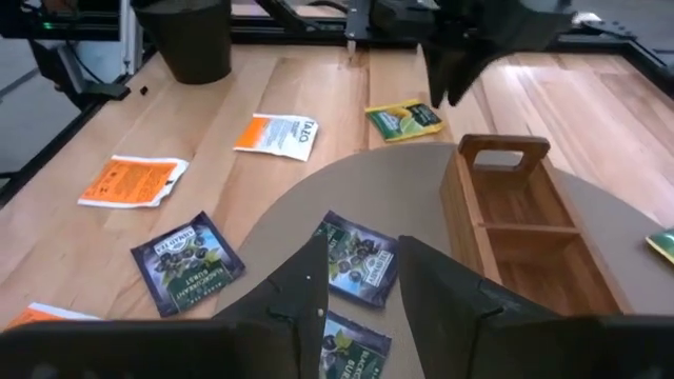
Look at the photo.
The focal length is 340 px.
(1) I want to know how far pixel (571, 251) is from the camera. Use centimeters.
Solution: around 23.5 centimeters
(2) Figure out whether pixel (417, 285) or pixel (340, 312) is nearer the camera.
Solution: pixel (417, 285)
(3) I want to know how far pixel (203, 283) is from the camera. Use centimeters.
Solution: around 25.2 centimeters
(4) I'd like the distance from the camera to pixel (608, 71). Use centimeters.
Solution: around 48.5 centimeters
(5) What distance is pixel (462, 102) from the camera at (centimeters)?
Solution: around 42.7 centimeters
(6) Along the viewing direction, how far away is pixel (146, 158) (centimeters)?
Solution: around 35.1 centimeters
